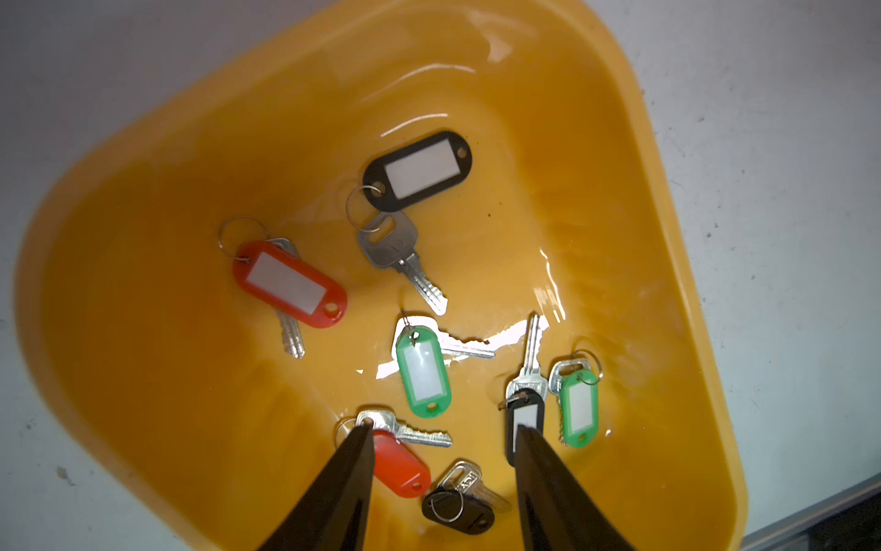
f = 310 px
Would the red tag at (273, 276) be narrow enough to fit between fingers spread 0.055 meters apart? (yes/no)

yes

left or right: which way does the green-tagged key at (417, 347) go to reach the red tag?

left

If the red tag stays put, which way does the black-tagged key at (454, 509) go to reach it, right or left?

left

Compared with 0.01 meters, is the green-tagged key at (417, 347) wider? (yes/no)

yes

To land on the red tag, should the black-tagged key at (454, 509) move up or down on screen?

up

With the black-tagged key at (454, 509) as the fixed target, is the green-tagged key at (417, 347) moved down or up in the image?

down

